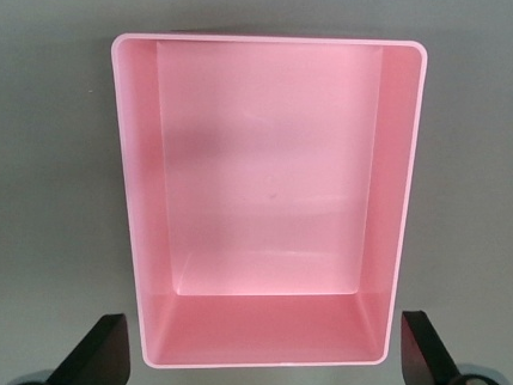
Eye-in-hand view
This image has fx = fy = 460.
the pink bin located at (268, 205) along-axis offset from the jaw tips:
34 centimeters
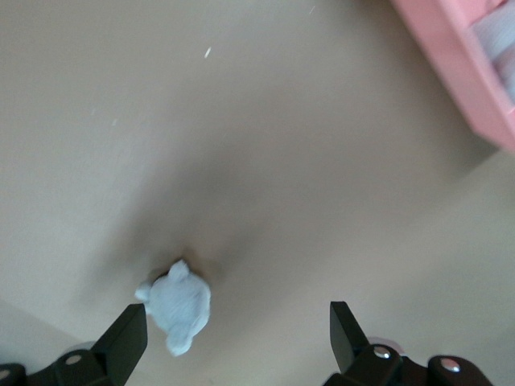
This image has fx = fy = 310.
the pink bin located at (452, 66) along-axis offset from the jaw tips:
15 centimeters
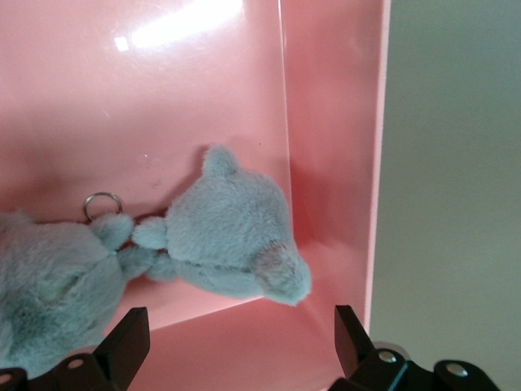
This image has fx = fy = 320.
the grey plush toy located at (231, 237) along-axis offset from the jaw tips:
3 centimeters
